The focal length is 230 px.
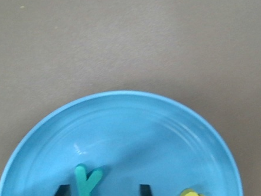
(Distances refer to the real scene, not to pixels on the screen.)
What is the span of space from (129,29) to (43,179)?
145 mm

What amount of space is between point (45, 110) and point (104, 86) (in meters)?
0.054

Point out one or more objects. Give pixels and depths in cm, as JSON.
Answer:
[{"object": "blue plate", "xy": [123, 125], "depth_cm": 18.9}]

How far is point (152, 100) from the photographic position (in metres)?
0.182

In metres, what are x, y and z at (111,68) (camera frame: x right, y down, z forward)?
(-0.017, -0.025, 0.196)

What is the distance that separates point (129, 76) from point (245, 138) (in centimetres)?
12.1

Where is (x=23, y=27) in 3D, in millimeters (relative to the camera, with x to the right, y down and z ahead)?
(-88, -58, 187)

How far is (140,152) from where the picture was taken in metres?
0.193

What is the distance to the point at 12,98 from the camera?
0.186 metres

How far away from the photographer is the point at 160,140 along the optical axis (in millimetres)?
193

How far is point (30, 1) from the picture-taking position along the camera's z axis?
18.8 cm

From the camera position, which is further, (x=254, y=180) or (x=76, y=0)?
(x=254, y=180)

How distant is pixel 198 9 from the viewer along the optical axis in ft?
0.674

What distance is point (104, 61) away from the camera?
19.6 centimetres

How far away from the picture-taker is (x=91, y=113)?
0.598 feet

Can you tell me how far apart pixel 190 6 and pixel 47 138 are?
164mm

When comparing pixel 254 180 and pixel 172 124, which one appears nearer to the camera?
pixel 172 124
